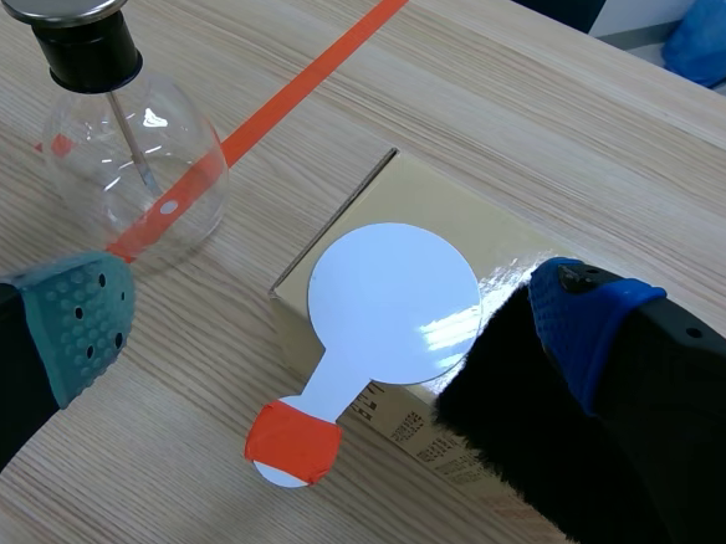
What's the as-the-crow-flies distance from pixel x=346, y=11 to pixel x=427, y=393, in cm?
40.4 cm
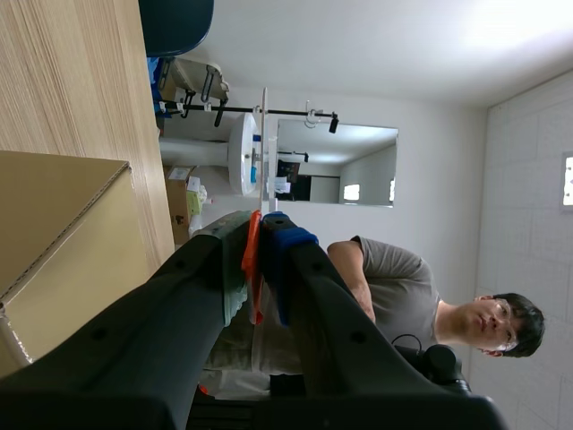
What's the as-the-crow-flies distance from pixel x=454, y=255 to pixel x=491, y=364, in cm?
75.1 cm
